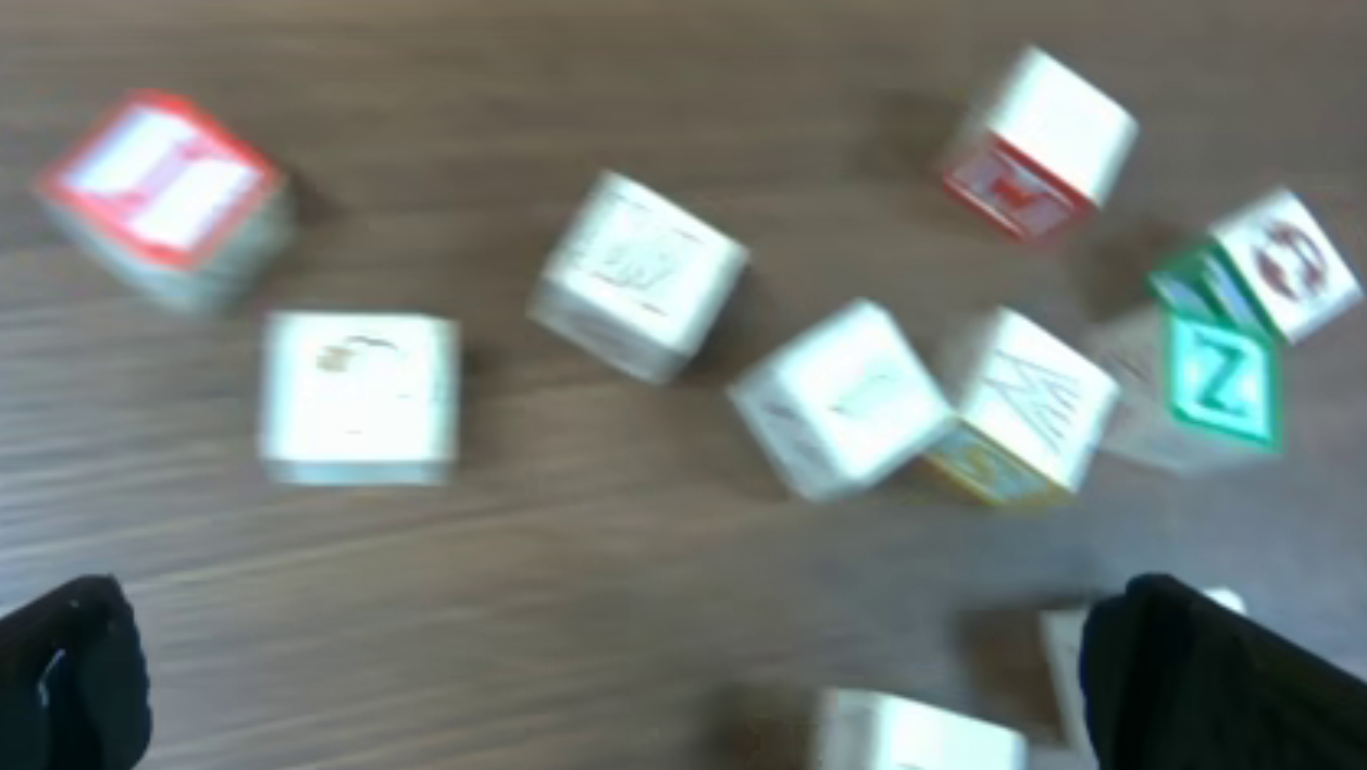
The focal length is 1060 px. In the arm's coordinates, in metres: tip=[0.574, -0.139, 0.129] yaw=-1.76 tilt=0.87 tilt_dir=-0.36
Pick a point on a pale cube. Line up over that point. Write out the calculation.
Pale cube: pixel (360, 396)
Going straight down, the gripper lands at: (487, 672)
Gap right in the picture ≈ -0.031 m
Gap up in the picture ≈ 0.051 m
Picture right, in the arm's axes = (cos(yaw), sin(yaw)) = (cos(-1.76), sin(-1.76)) = (-0.188, -0.982)
Picture up, in the arm's axes = (-sin(yaw), cos(yaw)) = (0.982, -0.188)
Move = gap right × picture right + gap up × picture up = -0.031 × (-0.188, -0.982) + 0.051 × (0.982, -0.188) = (0.056, 0.021) m
Goal = tip + move = (0.574, -0.139) + (0.056, 0.021) = (0.630, -0.118) m
Distance to move = √(0.056² + 0.021²) = 0.060 m
Lined up to begin with (within 0.02 m)? 0.060 ≥ 0.02, so no
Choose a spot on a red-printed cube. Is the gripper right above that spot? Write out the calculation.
Red-printed cube: pixel (168, 197)
Going straight down, the gripper lands at: (487, 672)
Gap right in the picture ≈ -0.074 m
Gap up in the picture ≈ 0.089 m
Picture right, in the arm's axes = (cos(yaw), sin(yaw)) = (cos(-1.76), sin(-1.76)) = (-0.188, -0.982)
Picture up, in the arm's axes = (-sin(yaw), cos(yaw)) = (0.982, -0.188)
Move = gap right × picture right + gap up × picture up = -0.074 × (-0.188, -0.982) + 0.089 × (0.982, -0.188) = (0.101, 0.056) m
Goal = tip + move = (0.574, -0.139) + (0.101, 0.056) = (0.675, -0.083) m
Distance to move = √(0.101² + 0.056²) = 0.115 m
Lined up (within 0.02 m)? 0.115 ≥ 0.02, so no
